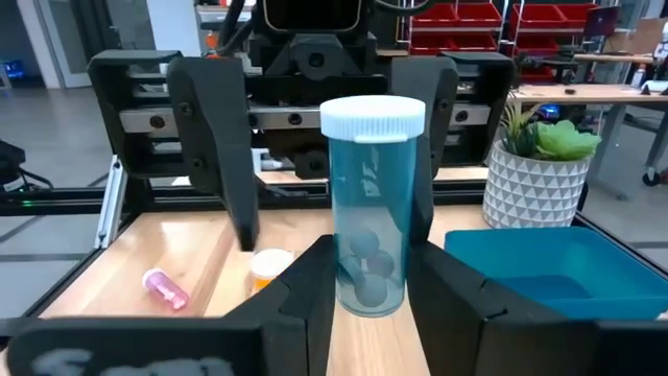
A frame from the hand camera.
1. Say whether the blue-tinted bottle at pixel (373,210) is located less than 0.04 m from the camera that shot this. Answer yes or no.
No.
2. Camera distance of the point at (139,209)? Reply in plain English.
The scene depth at the point at (139,209) is 0.59 m.
3. Depth estimate for the point at (647,76), please. Reply in plain English.
By my estimate, the point at (647,76) is 2.43 m from the camera.
4. Let me know the depth of the point at (20,257). Reply in plain English.
From the lens, the point at (20,257) is about 1.93 m away.
5. Please report the distance between the lens and the point at (639,115). Reply in plain English.
The distance from the camera to the point at (639,115) is 2.89 m.
6. In this photo, does the point at (591,44) lie less than 2 m from the point the shot was taken from? Answer yes or no.
No.
